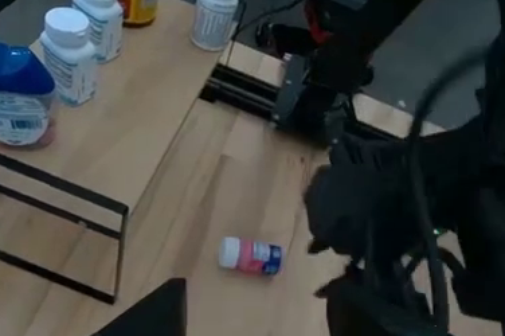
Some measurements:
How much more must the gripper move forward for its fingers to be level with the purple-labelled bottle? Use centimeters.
About 40.9 centimeters
